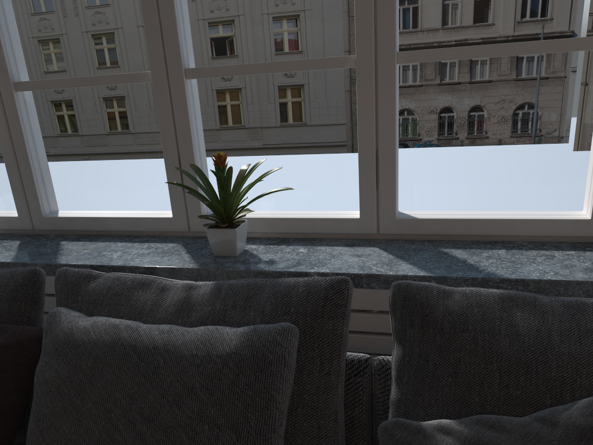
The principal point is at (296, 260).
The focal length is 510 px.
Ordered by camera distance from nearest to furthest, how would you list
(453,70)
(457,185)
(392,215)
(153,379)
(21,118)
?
1. (153,379)
2. (392,215)
3. (21,118)
4. (457,185)
5. (453,70)

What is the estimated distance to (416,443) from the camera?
0.99 meters

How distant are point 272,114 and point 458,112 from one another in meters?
19.7

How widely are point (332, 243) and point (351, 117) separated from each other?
55285mm

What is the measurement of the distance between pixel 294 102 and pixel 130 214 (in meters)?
40.6

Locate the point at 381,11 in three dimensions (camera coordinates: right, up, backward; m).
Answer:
(0.24, 0.72, -1.47)

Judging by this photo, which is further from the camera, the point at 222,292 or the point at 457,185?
the point at 457,185

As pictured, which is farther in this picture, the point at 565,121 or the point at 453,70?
the point at 453,70

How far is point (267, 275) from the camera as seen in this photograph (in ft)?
4.93

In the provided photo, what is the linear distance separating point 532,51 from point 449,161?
1981 inches

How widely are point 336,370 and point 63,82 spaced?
4.68ft

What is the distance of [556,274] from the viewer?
1.33 m

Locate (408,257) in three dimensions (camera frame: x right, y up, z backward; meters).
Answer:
(0.33, 0.01, -1.52)

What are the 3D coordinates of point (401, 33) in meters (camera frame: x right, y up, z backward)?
(10.58, 22.84, -51.52)

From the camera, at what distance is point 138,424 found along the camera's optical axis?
1.12 metres

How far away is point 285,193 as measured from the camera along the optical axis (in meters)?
49.4

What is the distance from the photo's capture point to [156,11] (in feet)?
5.37

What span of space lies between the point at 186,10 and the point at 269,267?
3522 centimetres

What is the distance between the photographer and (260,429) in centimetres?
107

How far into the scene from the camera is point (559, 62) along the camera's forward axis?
151 feet

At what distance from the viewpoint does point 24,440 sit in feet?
4.67

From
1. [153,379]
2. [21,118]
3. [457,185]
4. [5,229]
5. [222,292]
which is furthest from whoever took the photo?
[457,185]

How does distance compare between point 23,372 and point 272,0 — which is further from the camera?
point 272,0
